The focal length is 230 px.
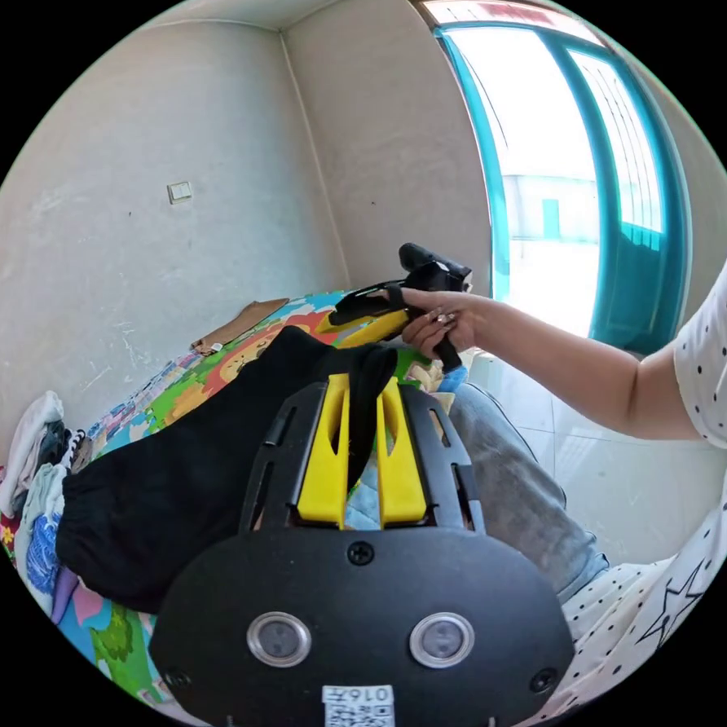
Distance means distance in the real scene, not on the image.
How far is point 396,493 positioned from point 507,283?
2092 mm

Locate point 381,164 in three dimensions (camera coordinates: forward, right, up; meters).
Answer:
(1.377, 0.133, 1.541)

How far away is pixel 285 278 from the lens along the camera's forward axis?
1.579 meters

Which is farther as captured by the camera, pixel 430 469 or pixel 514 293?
pixel 514 293

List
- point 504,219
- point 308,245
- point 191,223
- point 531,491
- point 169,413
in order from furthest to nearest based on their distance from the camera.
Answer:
point 308,245 → point 504,219 → point 191,223 → point 169,413 → point 531,491

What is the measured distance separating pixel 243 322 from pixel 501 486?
4.112 feet

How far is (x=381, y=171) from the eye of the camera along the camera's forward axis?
4.652 feet

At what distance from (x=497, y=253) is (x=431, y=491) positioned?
1.943 metres

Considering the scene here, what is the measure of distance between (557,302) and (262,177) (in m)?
2.535

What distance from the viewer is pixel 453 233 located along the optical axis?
1.480m

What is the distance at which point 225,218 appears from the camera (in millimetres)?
1090

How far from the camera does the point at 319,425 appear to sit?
0.087 metres

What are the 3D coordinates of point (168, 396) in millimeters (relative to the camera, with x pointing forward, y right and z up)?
(641, -704, -113)

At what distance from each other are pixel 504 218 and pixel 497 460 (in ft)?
5.846

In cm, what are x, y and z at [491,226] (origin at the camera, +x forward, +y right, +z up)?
(131.7, 90.7, 98.6)

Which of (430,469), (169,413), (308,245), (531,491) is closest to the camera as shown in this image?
(430,469)

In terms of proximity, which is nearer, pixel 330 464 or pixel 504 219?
pixel 330 464

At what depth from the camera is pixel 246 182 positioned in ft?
3.699

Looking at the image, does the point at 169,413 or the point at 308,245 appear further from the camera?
the point at 308,245

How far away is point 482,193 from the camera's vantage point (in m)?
1.203

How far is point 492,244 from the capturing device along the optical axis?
4.581 feet

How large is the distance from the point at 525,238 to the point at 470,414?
1854 millimetres

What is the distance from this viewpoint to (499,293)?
1.688 metres
